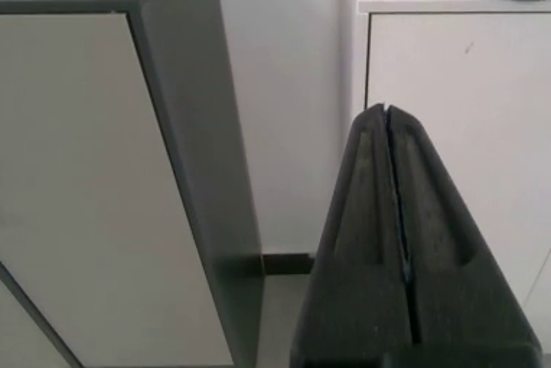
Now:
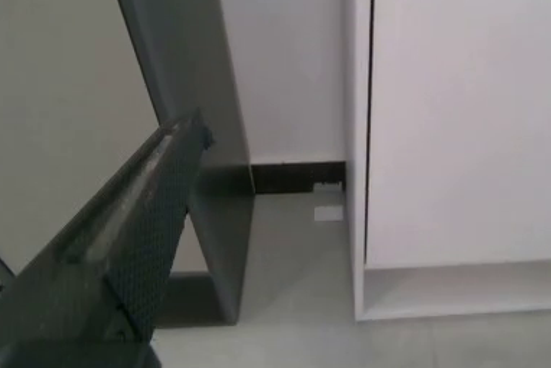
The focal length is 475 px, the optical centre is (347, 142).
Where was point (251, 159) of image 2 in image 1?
[263, 249]
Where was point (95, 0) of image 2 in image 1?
[166, 213]
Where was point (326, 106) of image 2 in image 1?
[326, 209]
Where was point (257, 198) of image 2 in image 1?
[267, 278]
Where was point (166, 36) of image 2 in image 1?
[209, 214]
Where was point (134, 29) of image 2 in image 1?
[191, 226]
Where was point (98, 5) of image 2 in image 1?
[168, 215]
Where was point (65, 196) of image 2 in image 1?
[129, 317]
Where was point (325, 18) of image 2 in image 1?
[325, 150]
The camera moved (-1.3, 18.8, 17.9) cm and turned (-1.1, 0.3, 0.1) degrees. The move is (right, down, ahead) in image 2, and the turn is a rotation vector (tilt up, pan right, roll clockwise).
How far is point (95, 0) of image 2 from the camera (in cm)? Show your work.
Same point in image 1: (166, 213)
Lens distortion: small
Without the rotation = (166, 213) rotated by (1.1, -0.3, -0.1) degrees = (164, 204)
Parallax in y = 204 - 0 = 204 px
Pixels from centre = 204 - 142 = 62 px
Depth = (focal length * move down - pixels from centre * move ahead) / parallax = (475 * 18.8 - 62 * 17.9) / 204 = (8930 - 1109.8) / 204 = 7820.2 / 204 = 38.3 cm
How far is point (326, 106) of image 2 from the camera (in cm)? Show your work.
Same point in image 1: (326, 209)
Lens distortion: small
Without the rotation = (326, 209) rotated by (1.1, -0.3, -0.1) degrees = (324, 200)
Parallax in y = 200 - 106 = 94 px
Pixels from centre = 200 - 142 = 58 px
Depth = (focal length * move down - pixels from centre * move ahead) / parallax = (475 * 18.8 - 58 * 17.9) / 94 = (8930 - 1038.2) / 94 = 7891.8 / 94 = 84.0 cm
